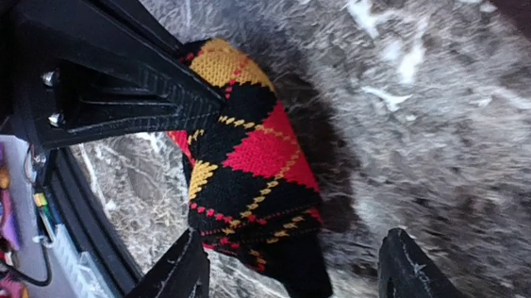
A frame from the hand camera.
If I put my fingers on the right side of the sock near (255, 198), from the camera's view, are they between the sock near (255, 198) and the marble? yes
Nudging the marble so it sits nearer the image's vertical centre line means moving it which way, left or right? left
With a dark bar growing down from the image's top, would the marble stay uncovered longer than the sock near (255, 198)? no
